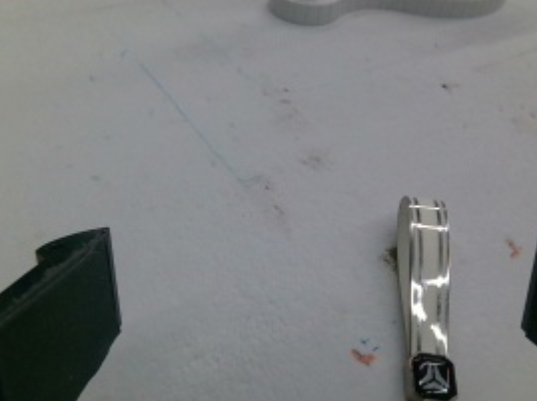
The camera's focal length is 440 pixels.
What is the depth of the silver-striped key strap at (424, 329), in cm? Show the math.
Physical span ≈ 1.6 cm
Edge pixels: (404, 330), (448, 328)
Span in the image = √((448 − 404)² + (330 − 328)²) = 44 px
Distance = focal length × physical span / span in the image = 440 × 1.6 / 44 = 16.0 cm
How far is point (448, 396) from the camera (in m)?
0.151
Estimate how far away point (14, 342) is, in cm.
6.1
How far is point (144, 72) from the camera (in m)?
0.278
